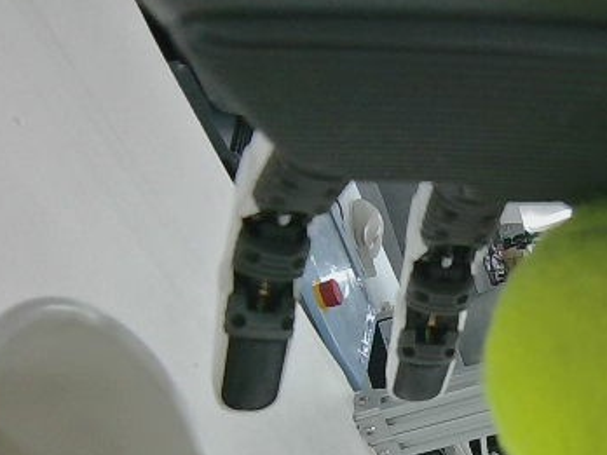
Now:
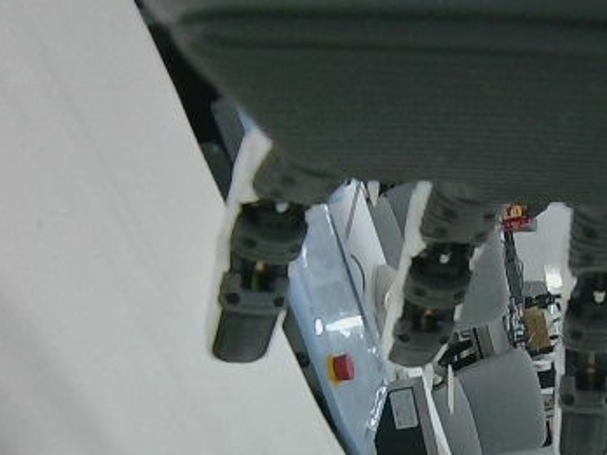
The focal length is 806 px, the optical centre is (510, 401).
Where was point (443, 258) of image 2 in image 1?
on the gripper
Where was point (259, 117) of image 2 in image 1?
on the gripper
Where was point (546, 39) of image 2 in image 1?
on the gripper
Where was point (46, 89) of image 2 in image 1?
out of view
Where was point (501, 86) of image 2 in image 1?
on the gripper
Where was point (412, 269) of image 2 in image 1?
on the gripper
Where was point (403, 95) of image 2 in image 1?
on the gripper
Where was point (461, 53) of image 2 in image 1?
on the gripper
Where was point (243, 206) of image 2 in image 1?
on the gripper
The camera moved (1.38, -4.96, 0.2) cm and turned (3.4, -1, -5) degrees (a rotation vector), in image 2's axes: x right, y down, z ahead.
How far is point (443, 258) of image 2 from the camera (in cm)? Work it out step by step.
Same point in image 1: it moves with the camera, so can't triangulate
Depth ≈ 21.3 cm
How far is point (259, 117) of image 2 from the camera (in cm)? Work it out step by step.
Same point in image 1: it moves with the camera, so can't triangulate
Depth ≈ 8.9 cm
